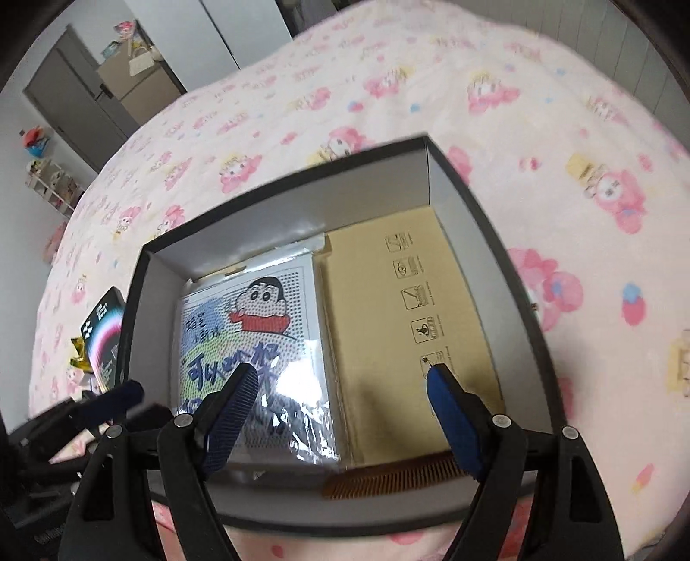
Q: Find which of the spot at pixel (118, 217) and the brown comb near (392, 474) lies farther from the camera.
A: The spot at pixel (118, 217)
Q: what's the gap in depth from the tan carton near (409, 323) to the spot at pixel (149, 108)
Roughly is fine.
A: Approx. 96 cm
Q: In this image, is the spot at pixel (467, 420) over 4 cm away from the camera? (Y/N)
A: Y
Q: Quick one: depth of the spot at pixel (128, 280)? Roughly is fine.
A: Approx. 35 cm
